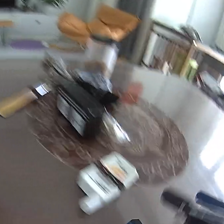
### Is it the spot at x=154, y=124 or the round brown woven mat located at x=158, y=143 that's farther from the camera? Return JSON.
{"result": "spot at x=154, y=124"}

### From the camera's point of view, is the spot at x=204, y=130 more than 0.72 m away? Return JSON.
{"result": false}

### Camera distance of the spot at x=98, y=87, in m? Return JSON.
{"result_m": 0.410}

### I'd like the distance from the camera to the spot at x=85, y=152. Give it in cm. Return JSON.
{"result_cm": 31.9}

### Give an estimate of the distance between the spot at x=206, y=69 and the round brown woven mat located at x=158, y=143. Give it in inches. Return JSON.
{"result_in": 106.0}

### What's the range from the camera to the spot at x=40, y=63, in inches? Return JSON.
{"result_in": 22.7}

